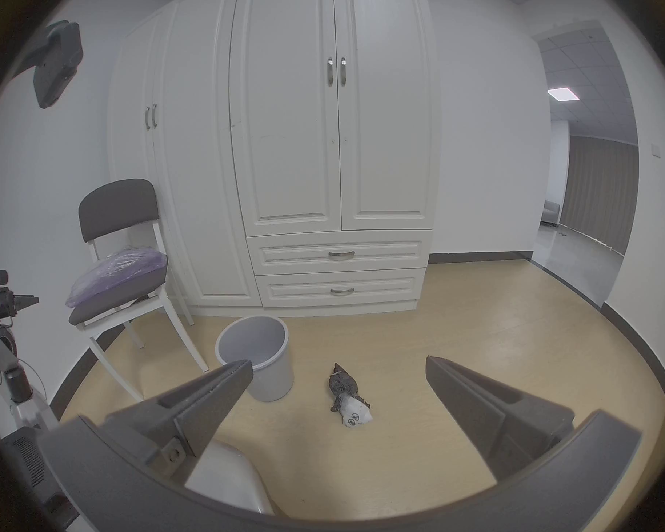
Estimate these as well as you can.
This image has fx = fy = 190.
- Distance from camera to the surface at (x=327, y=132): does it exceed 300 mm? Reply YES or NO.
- YES.
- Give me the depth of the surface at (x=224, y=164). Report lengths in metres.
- 0.611 m.
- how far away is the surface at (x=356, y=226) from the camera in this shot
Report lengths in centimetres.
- 73.8 cm.
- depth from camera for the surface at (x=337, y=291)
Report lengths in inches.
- 34.3 in.
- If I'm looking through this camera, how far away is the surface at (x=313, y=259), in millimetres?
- 797 mm.
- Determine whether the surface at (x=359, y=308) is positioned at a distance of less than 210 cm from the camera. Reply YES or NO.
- YES.
